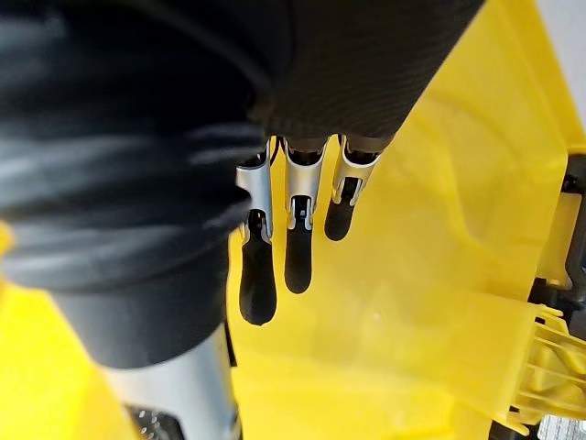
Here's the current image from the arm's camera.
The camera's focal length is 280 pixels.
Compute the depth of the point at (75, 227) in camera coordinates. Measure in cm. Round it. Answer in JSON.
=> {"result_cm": 5}
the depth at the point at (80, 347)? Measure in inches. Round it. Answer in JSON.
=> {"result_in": 5}
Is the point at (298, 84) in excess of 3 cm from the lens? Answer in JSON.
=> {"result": true}
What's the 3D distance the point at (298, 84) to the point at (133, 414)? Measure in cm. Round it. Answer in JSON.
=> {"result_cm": 8}
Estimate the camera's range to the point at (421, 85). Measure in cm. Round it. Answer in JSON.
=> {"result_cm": 7}
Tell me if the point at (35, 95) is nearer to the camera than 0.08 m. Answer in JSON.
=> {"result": true}
